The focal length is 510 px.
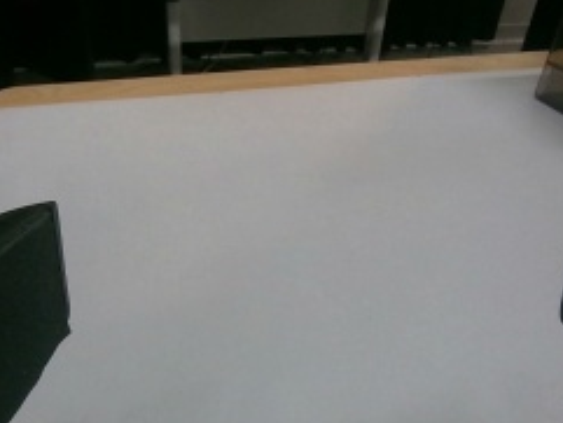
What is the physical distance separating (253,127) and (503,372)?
0.25m

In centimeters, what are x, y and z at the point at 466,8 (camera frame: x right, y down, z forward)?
(89.8, -99.1, 247.3)

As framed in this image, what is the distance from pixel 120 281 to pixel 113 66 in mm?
2069

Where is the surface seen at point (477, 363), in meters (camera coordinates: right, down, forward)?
(0.085, 0.066, 0.223)

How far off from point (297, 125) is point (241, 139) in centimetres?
5.1

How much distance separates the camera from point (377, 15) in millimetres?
1811

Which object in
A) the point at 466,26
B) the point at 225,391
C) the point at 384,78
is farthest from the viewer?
the point at 466,26

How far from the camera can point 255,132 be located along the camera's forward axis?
0.39 metres

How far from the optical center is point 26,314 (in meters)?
0.08

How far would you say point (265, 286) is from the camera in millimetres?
253

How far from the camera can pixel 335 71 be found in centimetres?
54.1

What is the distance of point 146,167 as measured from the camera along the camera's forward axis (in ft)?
1.10

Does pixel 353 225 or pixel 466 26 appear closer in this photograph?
pixel 353 225

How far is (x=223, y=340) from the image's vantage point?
224mm

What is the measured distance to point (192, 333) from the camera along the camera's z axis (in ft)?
0.74

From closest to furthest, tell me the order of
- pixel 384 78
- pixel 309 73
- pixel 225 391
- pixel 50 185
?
pixel 225 391
pixel 50 185
pixel 384 78
pixel 309 73

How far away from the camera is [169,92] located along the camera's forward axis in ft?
1.56

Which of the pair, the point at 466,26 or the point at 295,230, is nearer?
the point at 295,230

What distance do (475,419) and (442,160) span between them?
0.21 metres

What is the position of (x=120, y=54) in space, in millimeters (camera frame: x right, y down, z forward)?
(-680, -660, 2107)

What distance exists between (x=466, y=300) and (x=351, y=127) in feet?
0.62

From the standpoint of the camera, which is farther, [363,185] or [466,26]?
[466,26]

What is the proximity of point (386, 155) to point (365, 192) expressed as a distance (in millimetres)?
56
